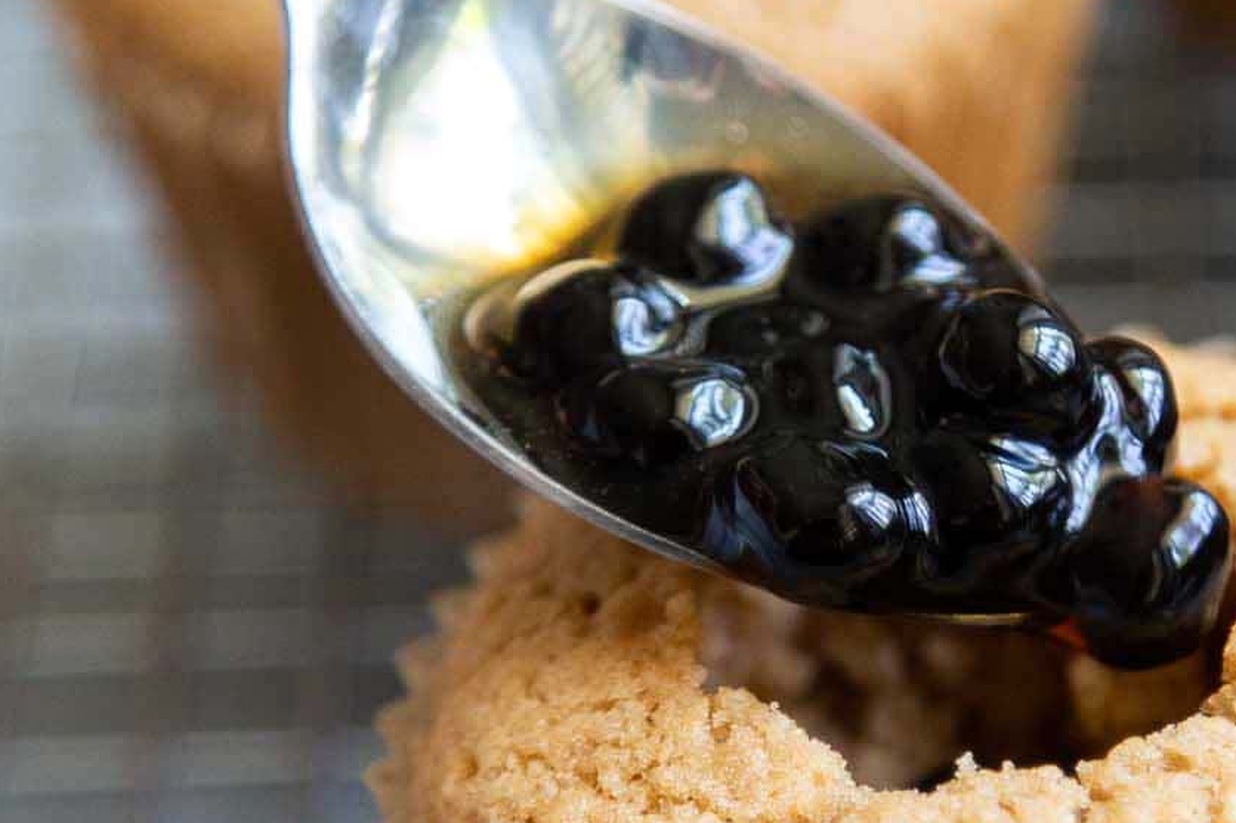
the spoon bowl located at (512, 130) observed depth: 27.9 centimetres
